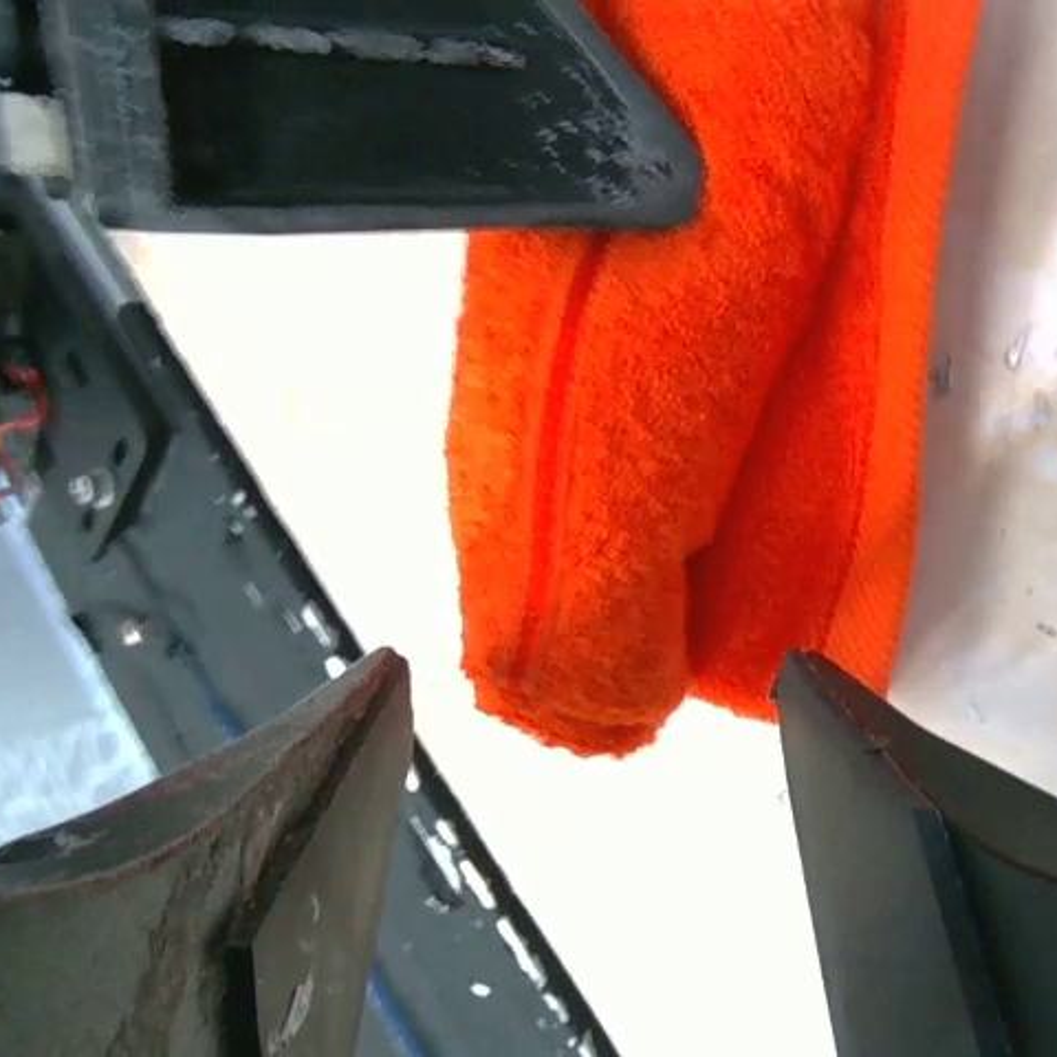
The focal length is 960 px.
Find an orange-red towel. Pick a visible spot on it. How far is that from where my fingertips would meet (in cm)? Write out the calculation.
Where the fingertips would meet: at (603, 666), depth ≈ 14.9 cm
Orange-red towel: at (688, 375), depth ≈ 14.4 cm
Ahead = object depth − fingertip depth = 14.4 − 14.9 = -0.5 cm
Right of the fingertips ≈ 1.3 cm
Down from the fingertips ≈ -4.5 cm
Total distance = √(ahead² + right² + down²) = √((-0.5)² + 1.3² + (-4.5)²) = 4.7 cm
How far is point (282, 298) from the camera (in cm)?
26.2
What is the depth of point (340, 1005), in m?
0.107
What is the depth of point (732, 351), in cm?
14.5
